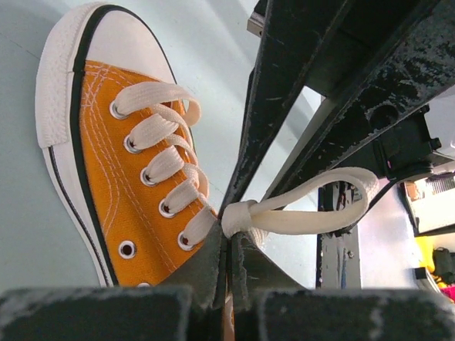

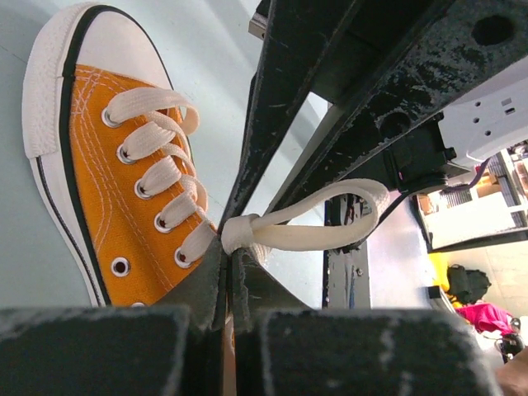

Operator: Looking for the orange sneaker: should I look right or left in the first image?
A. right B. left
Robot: B
